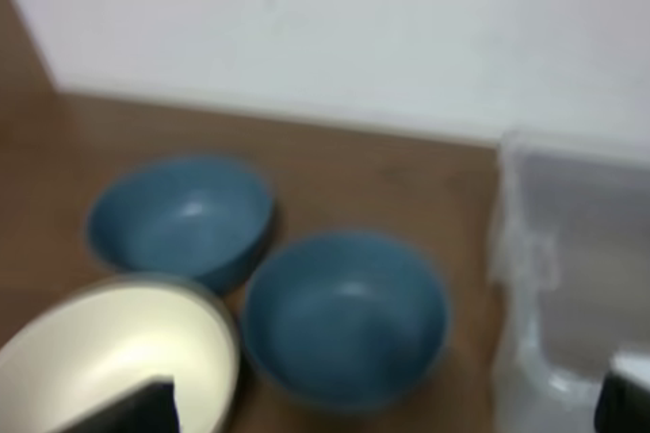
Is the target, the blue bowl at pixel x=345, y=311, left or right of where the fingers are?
Left.
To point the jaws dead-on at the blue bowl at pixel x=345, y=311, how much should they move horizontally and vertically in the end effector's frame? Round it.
Left 3 cm and down 17 cm.
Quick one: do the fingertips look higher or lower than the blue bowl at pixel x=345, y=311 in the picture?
Lower.
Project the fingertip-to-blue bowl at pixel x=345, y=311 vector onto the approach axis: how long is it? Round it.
About 28 cm.
